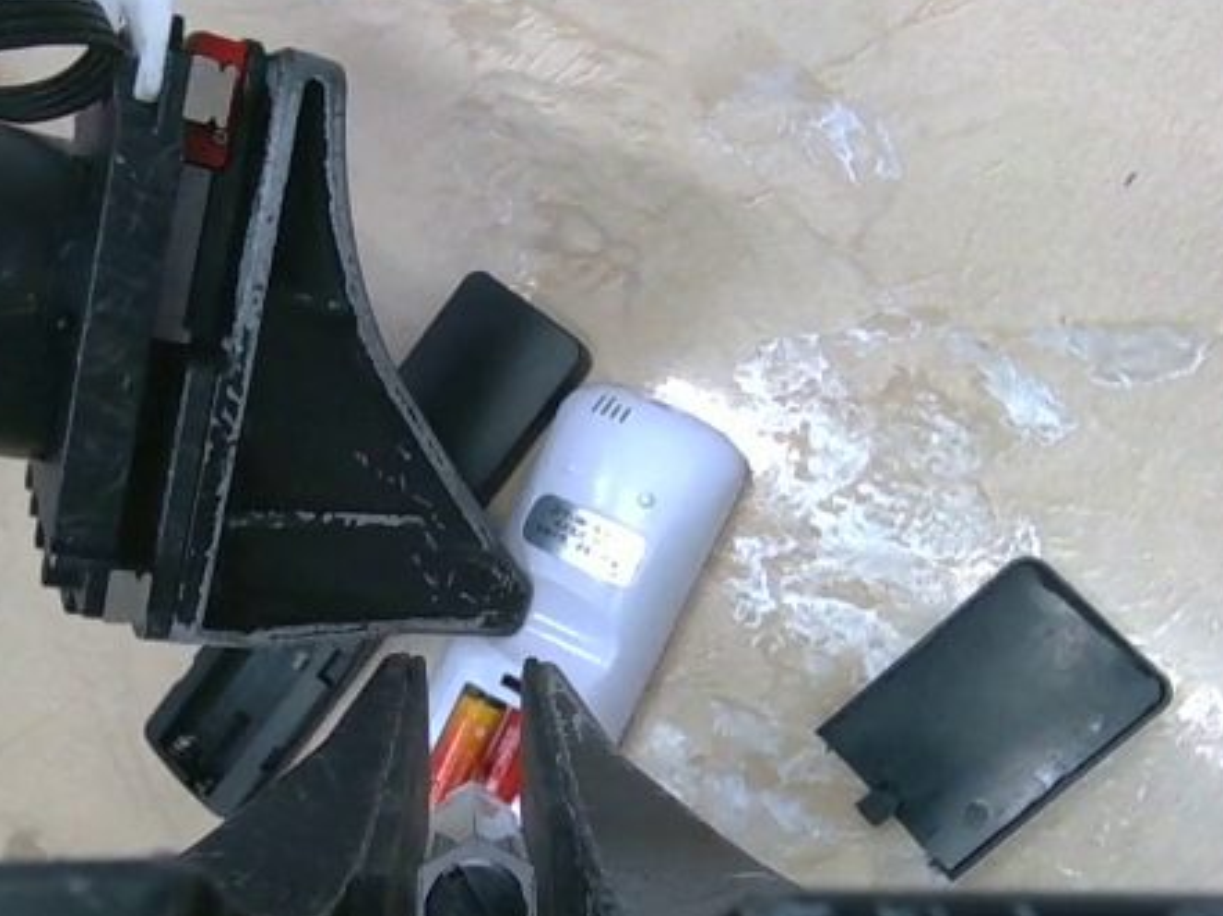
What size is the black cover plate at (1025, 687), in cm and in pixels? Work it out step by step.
Physical span ~ 5.9 cm
Opposite edges: (872, 820), (1103, 621)
Span in pixels = sqrt((1103 - 872)**2 + (820 - 621)**2) = 305 px
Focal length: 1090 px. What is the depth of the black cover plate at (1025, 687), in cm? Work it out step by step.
Distance from the camera = focal length * physical span / span in pixels = 1090 * 5.9 / 305 = 21.1 cm
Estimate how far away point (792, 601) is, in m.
0.237
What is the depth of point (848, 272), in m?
0.243
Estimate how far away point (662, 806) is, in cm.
9.3
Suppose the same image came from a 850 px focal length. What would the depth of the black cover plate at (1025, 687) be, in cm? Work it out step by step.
Distance from the camera = focal length * physical span / span in pixels = 850 * 5.9 / 305 = 16.4 cm
